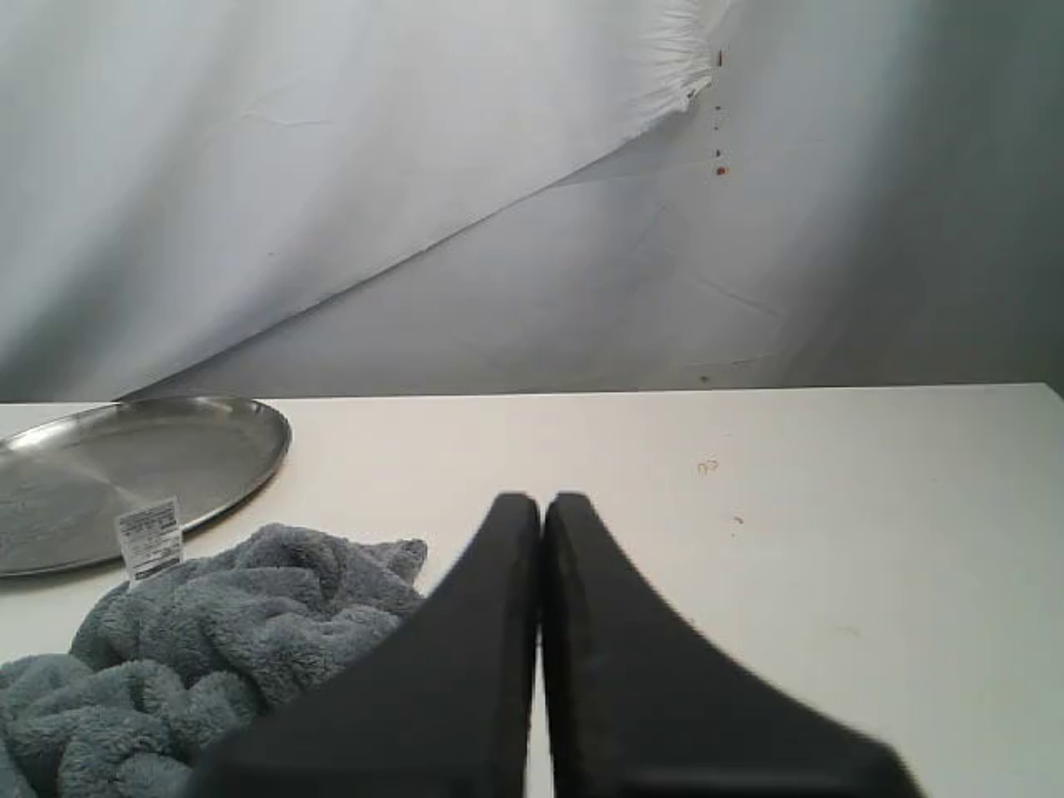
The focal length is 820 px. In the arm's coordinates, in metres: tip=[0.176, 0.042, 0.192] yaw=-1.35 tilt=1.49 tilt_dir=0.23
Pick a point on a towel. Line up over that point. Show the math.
Towel: at (200, 640)
Going straight down, the gripper lands: below the picture
Gap right in the picture ~ -0.152 m
Gap up in the picture ~ 0.177 m
Picture right, in the arm's axes = (cos(yaw), sin(yaw)) = (cos(-1.35), sin(-1.35)) = (0.219, -0.976)
Picture up, in the arm's axes = (-sin(yaw), cos(yaw)) = (0.976, 0.219)
Move = gap right * picture right + gap up * picture up = -0.152 * (0.219, -0.976) + 0.177 * (0.976, 0.219) = (0.139, 0.187) m
New position = tip + move = (0.176, 0.042) + (0.139, 0.187) = (0.315, 0.229) m
Length of the move = sqrt(0.139**2 + 0.187**2) = 0.233 m
Lined up before moving (within 0.02 m)? 0.233 >= 0.02, so no
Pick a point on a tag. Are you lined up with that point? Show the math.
Tag: at (147, 536)
Going straight down, the gripper lands: below the picture
Gap right in the picture ~ -0.211 m
Gap up in the picture ~ 0.261 m
Picture right, in the arm's axes = (cos(yaw), sin(yaw)) = (cos(-1.35), sin(-1.35)) = (0.219, -0.976)
Picture up, in the arm's axes = (-sin(yaw), cos(yaw)) = (0.976, 0.219)
Move = gap right * picture right + gap up * picture up = -0.211 * (0.219, -0.976) + 0.261 * (0.976, 0.219) = (0.209, 0.263) m
New position = tip + move = (0.176, 0.042) + (0.209, 0.263) = (0.385, 0.305) m
Length of the move = sqrt(0.209**2 + 0.263**2) = 0.336 m
Lined up (within 0.02 m)? 0.336 >= 0.02, so no
